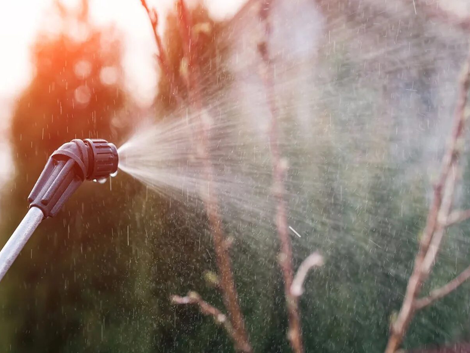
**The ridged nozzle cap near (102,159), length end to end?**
That's around 2.4 centimeters.

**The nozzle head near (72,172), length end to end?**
That's around 5.9 centimeters.

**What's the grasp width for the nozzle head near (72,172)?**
Around 2.4 centimeters across.

